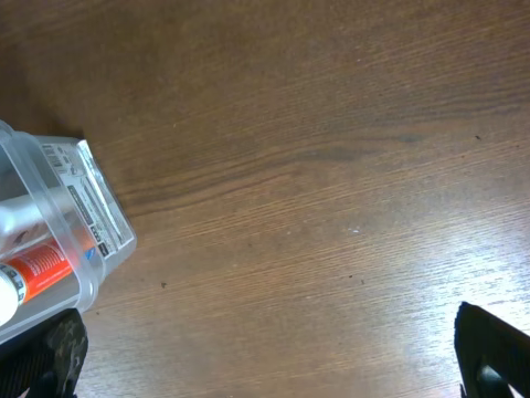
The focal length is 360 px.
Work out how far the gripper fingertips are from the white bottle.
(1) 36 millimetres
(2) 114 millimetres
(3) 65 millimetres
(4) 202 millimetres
4

